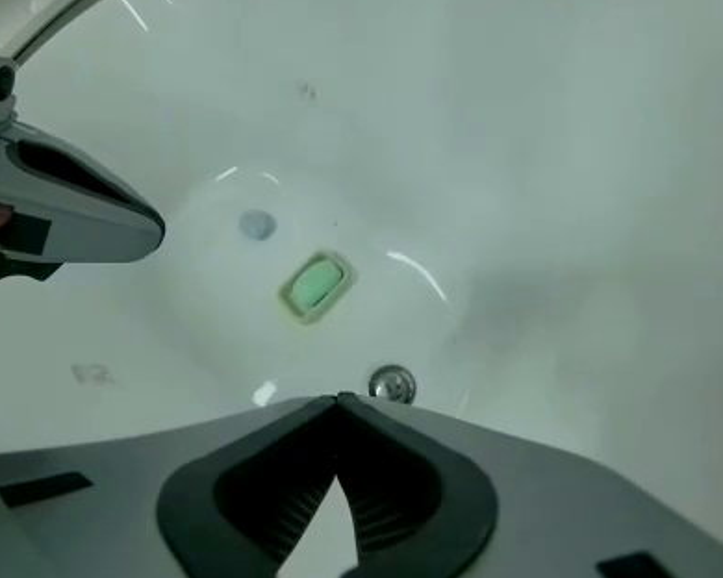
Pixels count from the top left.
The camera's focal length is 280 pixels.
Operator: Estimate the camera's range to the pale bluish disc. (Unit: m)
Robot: 0.51 m.
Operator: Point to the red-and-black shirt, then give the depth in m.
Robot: I don't see a red-and-black shirt.
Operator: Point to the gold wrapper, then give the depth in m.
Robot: I don't see the gold wrapper anywhere in the frame.
